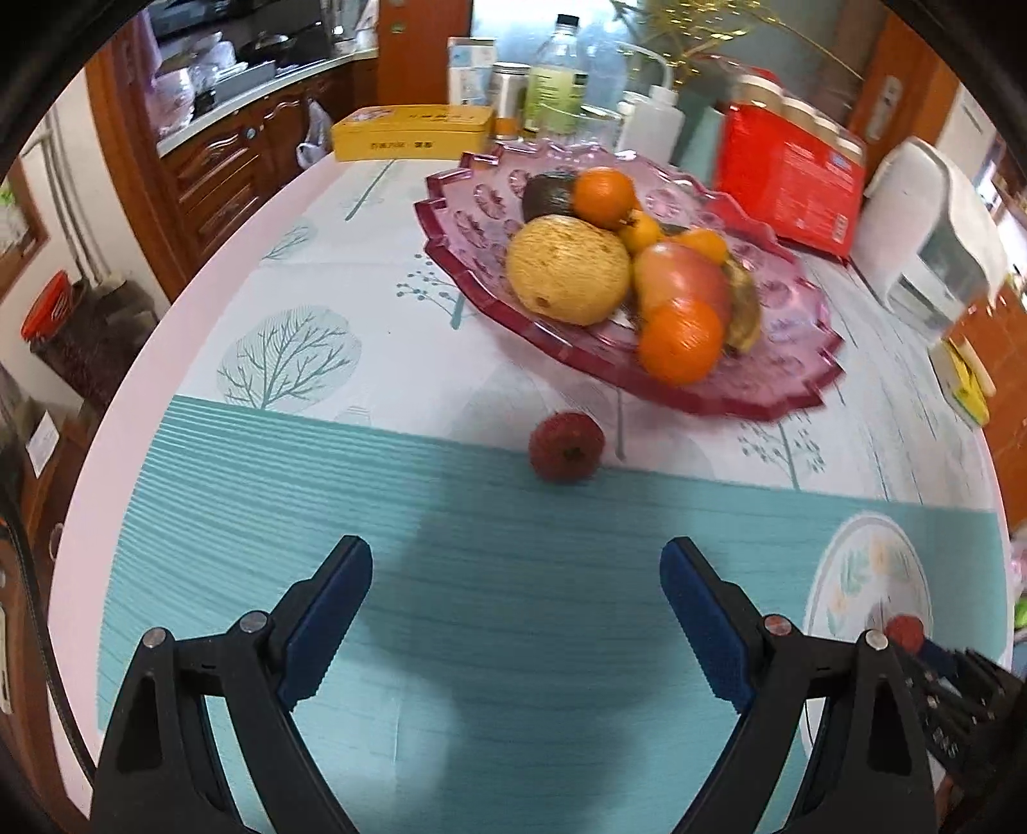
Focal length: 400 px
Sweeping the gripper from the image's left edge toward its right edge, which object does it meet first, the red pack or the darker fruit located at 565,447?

the darker fruit

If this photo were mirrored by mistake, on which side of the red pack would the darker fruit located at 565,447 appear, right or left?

right

